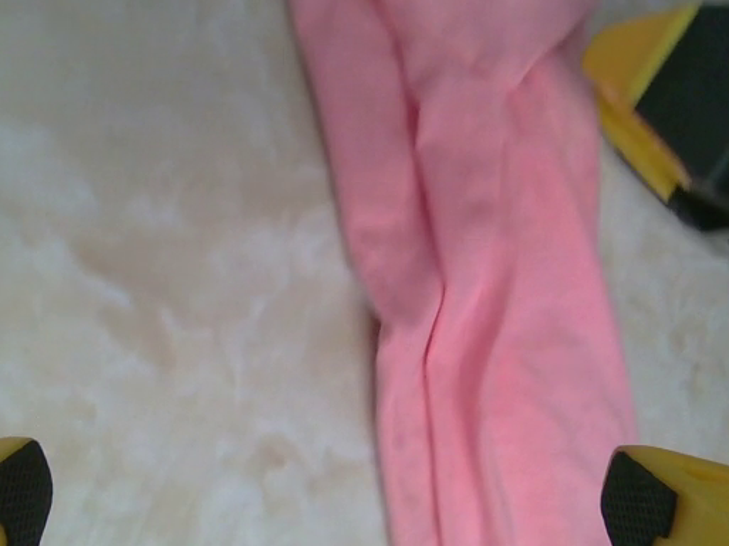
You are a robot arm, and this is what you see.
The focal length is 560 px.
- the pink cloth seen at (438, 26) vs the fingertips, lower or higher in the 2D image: higher
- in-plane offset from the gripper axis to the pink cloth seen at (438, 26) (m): 0.048 to the right, 0.060 up
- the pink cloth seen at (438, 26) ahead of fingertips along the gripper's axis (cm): 18.9
